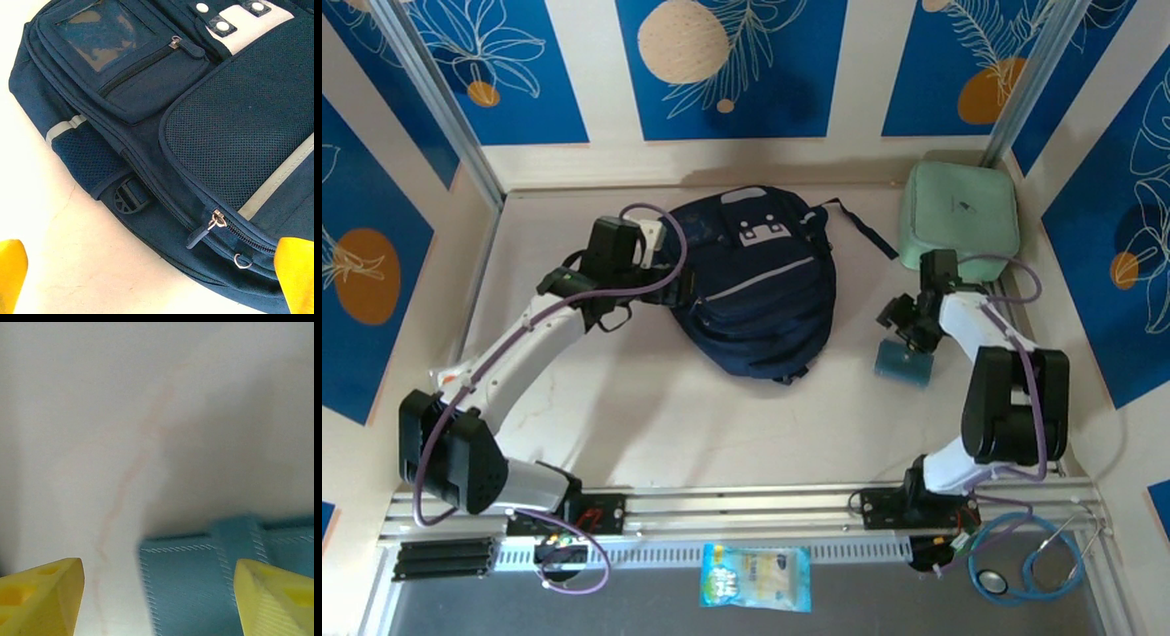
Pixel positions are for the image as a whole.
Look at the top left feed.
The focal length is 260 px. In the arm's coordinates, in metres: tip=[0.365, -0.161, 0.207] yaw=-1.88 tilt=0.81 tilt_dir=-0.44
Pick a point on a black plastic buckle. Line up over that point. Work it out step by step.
Black plastic buckle: pixel (127, 196)
Where the gripper would land: (127, 251)
Offset right in the picture ≈ -0.002 m
Offset up in the picture ≈ 0.049 m
Picture right, in the arm's axes = (cos(yaw), sin(yaw)) = (cos(-1.88), sin(-1.88)) = (-0.304, -0.953)
Picture up, in the arm's axes = (-sin(yaw), cos(yaw)) = (0.953, -0.304)
Move = offset right · picture right + offset up · picture up = -0.002 · (-0.304, -0.953) + 0.049 · (0.953, -0.304) = (0.047, -0.013) m
Target = tip + move = (0.365, -0.161) + (0.047, -0.013) = (0.412, -0.174) m
Length of the move = √(0.047² + (-0.013)²) = 0.049 m
Lined up before moving (within 0.02 m)? 0.049 ≥ 0.02, so no
